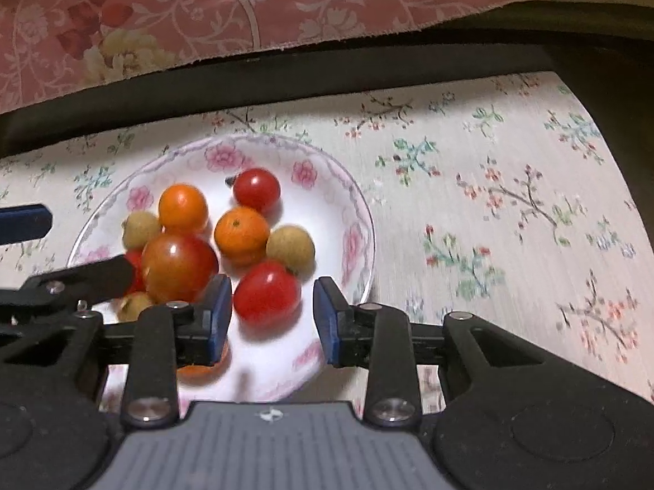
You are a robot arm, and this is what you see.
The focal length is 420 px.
I need to know which is nearer the camera, the red tomato near (x=267, y=294) or the pink-flowered white plate. Tell me briefly.

Closer: the red tomato

Can you estimate how wide the red tomato near (x=267, y=294) actually is? Tell me briefly.

3.3 cm, roughly.

I want to know how far the small tan fruit near (x=289, y=244) is from the camera. Tell me briefly.

That's 20.5 cm.

